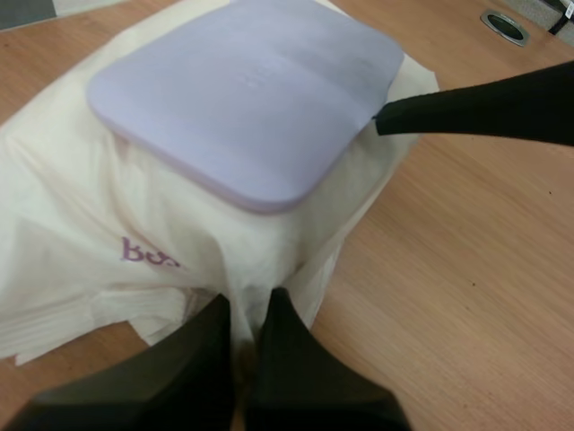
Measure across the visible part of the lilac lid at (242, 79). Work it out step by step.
True size ≈ 7.6 cm
Edges: (168, 33), (348, 144)
Size in pixels = √((348 - 168)² + (144 - 33)²) = 211 px
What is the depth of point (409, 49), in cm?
33.9
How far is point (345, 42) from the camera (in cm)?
13.9
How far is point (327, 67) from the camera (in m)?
0.129
